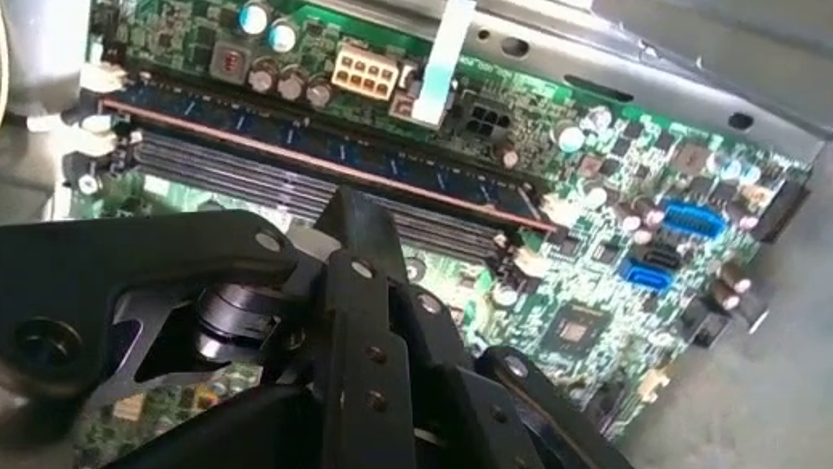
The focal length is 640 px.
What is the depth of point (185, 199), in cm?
21.9
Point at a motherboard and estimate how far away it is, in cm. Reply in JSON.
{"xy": [586, 228], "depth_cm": 22.8}
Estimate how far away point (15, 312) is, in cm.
7.0
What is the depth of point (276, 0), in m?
0.190
